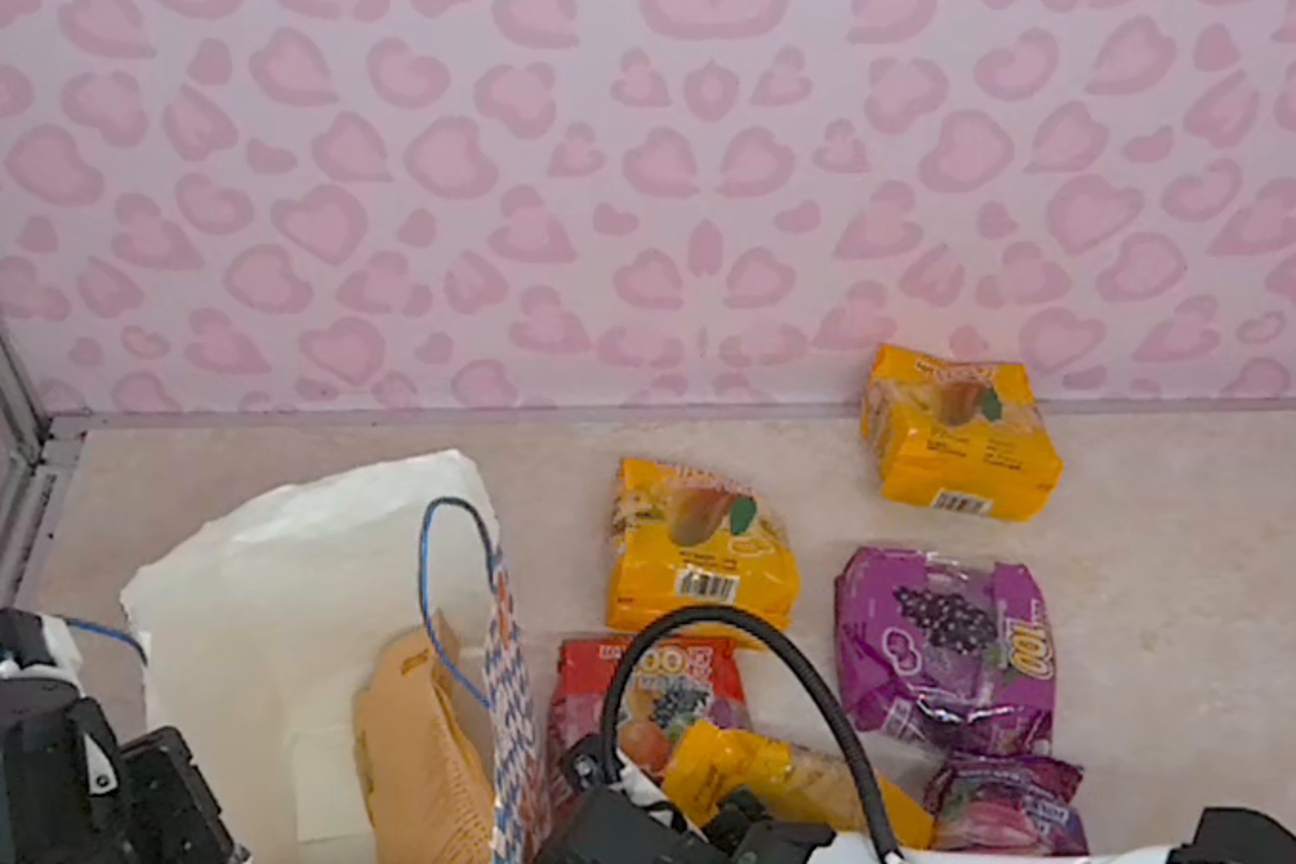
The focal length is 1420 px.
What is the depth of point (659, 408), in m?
1.251
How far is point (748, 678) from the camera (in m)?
1.061
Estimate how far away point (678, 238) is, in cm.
112.6
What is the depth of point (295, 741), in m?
1.016
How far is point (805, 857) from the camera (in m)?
0.652
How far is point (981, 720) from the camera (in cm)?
97.0
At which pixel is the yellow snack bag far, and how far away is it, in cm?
(942, 431), 110.7 cm
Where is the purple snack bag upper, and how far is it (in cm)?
(946, 653), 99.9 cm
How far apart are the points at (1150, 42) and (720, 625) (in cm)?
57.2
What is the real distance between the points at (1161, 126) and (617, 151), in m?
0.406
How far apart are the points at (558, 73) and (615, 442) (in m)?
0.320
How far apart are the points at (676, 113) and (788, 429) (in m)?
0.302
